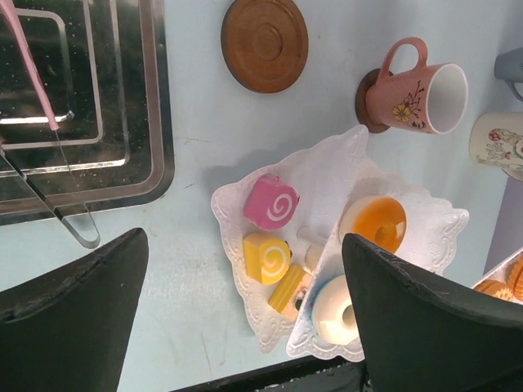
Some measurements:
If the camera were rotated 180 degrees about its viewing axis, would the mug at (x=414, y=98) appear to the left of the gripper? yes
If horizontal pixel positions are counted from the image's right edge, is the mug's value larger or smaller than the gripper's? smaller
